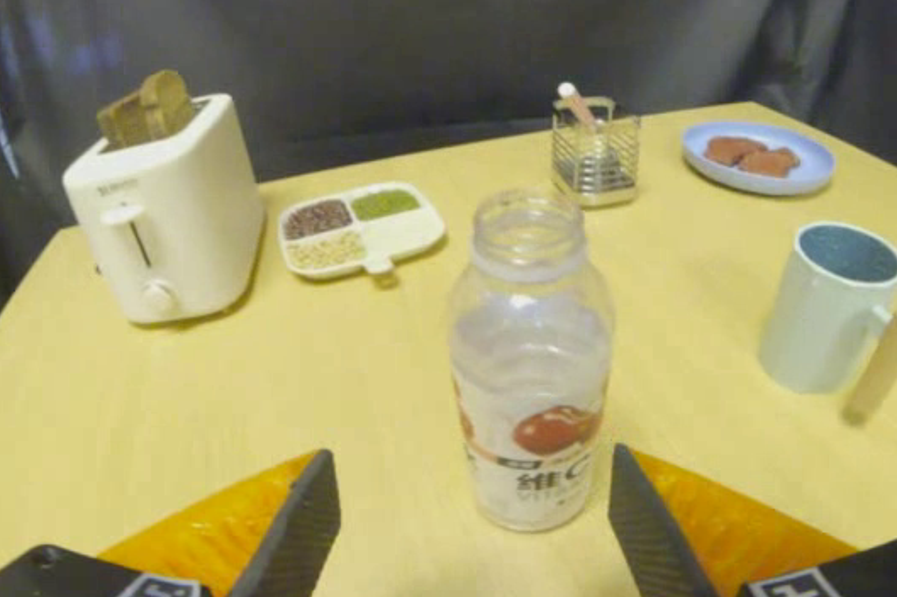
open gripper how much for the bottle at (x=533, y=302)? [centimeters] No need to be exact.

roughly 6 cm

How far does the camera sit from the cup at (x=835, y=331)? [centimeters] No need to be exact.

That's 29 cm.

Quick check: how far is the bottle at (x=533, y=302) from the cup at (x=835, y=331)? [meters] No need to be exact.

0.23 m

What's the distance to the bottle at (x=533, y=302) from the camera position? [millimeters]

183 mm or so.

